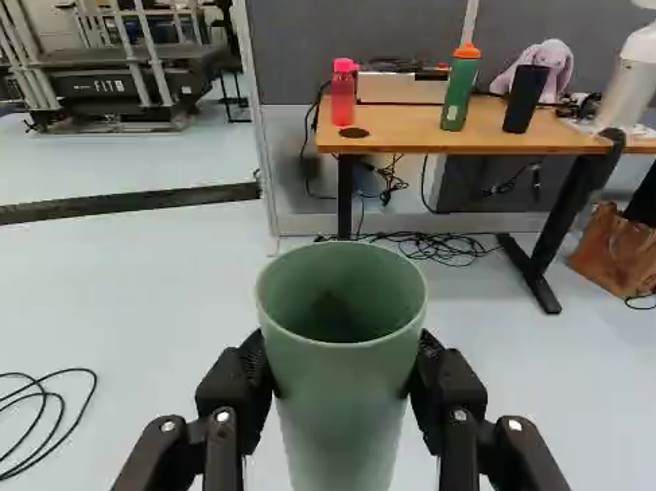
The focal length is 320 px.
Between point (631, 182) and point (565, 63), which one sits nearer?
point (565, 63)

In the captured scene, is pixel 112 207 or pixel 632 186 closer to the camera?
pixel 632 186

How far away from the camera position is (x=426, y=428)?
0.130m

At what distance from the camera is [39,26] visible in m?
5.559

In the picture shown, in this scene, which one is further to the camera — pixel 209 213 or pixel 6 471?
pixel 209 213

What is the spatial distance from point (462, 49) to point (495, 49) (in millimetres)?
572

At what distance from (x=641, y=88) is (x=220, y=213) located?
1.850m

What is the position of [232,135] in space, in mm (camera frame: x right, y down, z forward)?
(-871, -1005, 3112)

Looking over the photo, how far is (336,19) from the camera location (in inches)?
49.08

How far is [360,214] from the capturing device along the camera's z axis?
1.638 metres

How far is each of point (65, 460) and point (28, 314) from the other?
741 millimetres

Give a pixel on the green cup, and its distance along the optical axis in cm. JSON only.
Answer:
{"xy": [344, 412], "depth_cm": 12.8}

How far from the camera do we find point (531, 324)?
3.965ft

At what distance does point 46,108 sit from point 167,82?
1.182 meters

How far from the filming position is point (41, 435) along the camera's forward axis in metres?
0.911

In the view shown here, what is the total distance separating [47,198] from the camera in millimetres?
2162

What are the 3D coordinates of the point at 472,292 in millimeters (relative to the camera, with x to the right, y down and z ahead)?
(634, 207, 1366)

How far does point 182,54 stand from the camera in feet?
9.894
